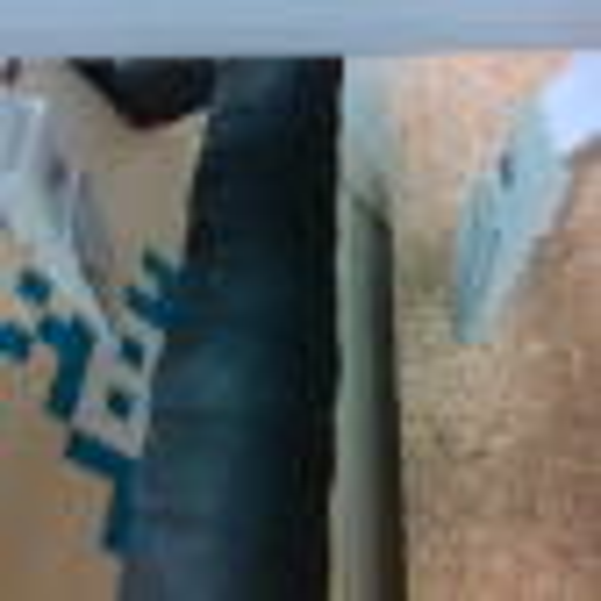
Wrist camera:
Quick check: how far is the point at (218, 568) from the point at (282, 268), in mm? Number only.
52

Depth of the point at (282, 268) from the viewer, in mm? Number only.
131

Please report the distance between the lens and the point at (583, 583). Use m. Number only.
0.219

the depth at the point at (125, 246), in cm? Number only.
21.3

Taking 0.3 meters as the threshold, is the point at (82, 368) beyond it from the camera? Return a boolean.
false

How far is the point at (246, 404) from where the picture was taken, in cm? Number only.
11.5

